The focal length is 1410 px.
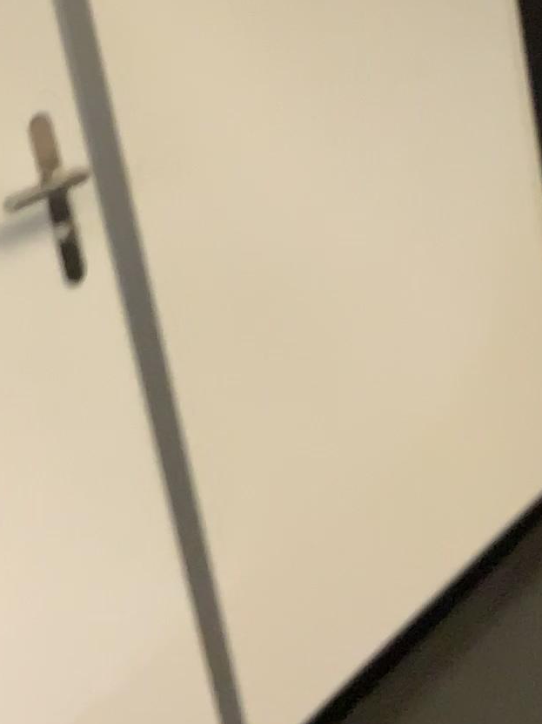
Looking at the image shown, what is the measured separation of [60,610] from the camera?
1.88 meters

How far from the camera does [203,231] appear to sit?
203 cm

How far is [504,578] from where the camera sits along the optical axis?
2.73 m

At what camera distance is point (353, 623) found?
2.41m

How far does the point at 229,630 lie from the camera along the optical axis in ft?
7.06

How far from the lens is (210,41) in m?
2.00

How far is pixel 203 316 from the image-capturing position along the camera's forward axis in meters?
2.05

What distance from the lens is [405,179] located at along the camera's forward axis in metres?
2.43

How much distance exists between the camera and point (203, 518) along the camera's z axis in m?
2.09
